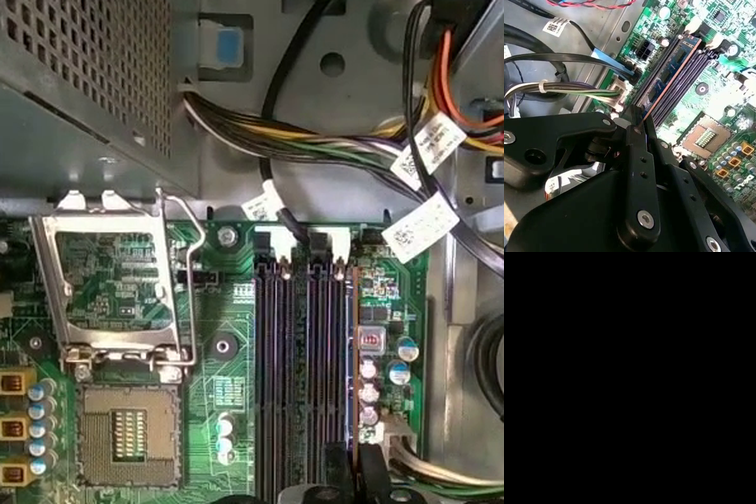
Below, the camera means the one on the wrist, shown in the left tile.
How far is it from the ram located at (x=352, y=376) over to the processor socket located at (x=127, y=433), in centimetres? Around 9.4 centimetres.
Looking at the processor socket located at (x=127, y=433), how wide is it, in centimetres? Something like 4.0 centimetres.
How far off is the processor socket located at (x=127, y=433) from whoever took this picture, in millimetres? It's 202 millimetres away.
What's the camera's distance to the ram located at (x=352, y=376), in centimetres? About 19.3 centimetres from the camera.
